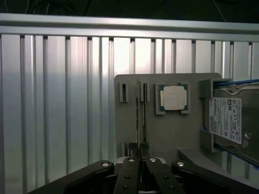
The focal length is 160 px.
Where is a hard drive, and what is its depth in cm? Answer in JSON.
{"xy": [228, 121], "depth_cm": 23.2}
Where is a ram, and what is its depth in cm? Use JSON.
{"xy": [145, 117], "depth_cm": 28.2}
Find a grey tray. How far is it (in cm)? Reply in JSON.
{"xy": [170, 137], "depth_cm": 30.0}
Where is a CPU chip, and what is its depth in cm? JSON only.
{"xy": [175, 98], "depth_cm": 28.5}
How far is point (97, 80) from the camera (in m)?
0.30
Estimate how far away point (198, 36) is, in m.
0.31
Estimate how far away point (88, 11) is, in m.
1.10
